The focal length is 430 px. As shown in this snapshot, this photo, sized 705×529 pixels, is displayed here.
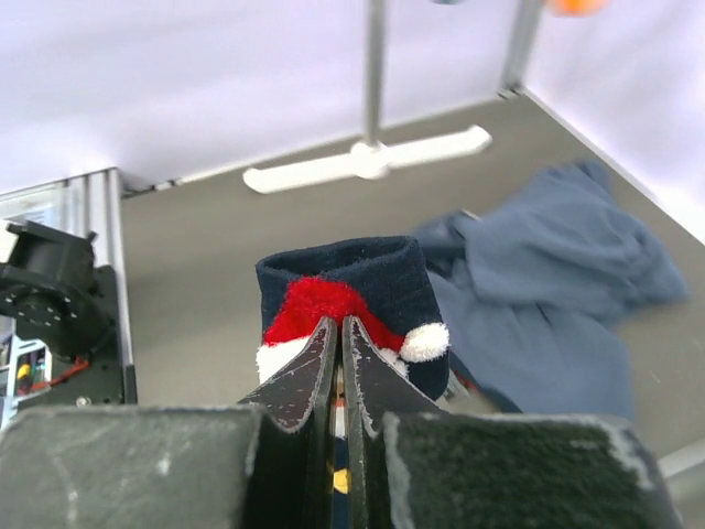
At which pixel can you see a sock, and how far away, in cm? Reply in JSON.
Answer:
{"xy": [347, 274], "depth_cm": 14.2}

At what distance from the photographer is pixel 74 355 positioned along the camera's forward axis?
0.455 m

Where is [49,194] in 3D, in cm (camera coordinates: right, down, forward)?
(-45.6, -11.1, 64.1)

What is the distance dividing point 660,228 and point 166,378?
645 millimetres

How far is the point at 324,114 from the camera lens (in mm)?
745

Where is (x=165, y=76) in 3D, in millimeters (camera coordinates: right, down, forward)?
(-264, -271, 604)

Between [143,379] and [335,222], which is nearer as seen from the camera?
[143,379]

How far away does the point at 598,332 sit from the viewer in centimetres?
44.4

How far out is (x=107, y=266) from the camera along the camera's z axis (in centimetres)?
54.6

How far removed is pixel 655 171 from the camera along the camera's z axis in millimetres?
619

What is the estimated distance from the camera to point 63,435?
0.108ft

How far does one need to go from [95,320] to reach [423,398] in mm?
464

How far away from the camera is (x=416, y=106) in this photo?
31.73 inches

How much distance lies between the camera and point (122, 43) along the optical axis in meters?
0.555

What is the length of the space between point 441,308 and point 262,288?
35.4 centimetres

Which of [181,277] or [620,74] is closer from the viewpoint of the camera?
[181,277]

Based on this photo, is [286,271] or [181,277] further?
[181,277]

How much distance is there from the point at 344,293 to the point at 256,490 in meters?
0.110
